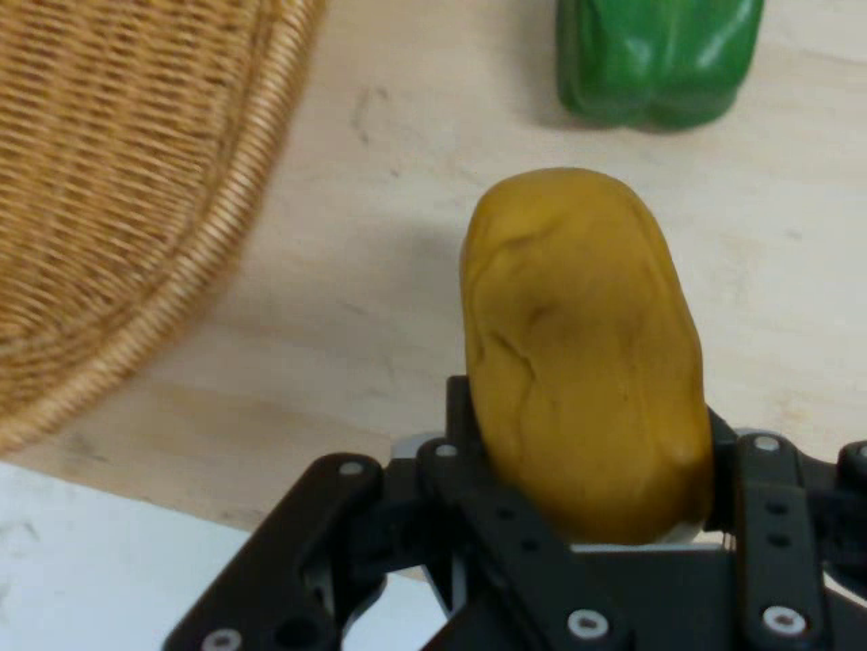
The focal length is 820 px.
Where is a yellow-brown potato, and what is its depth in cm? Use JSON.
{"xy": [585, 358], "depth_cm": 15.3}
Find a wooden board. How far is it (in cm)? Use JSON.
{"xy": [366, 311], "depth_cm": 29.1}
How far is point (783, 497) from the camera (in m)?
0.12
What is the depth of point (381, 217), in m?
0.30
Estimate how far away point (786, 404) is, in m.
0.27
